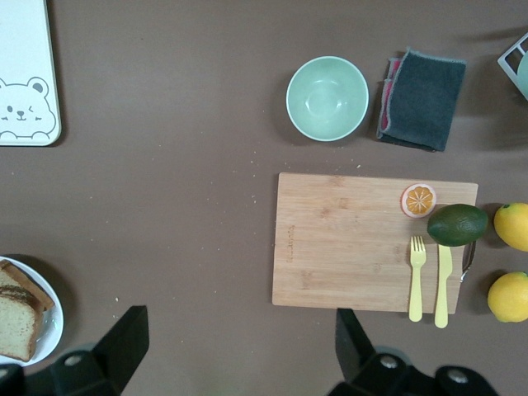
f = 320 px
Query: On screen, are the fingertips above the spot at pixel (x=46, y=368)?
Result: yes
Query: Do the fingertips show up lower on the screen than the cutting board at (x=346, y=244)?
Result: yes
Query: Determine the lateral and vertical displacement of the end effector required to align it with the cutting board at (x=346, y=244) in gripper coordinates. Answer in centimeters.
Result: right 15 cm; down 6 cm
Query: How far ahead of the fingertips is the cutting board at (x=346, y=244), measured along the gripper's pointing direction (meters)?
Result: approx. 0.37 m
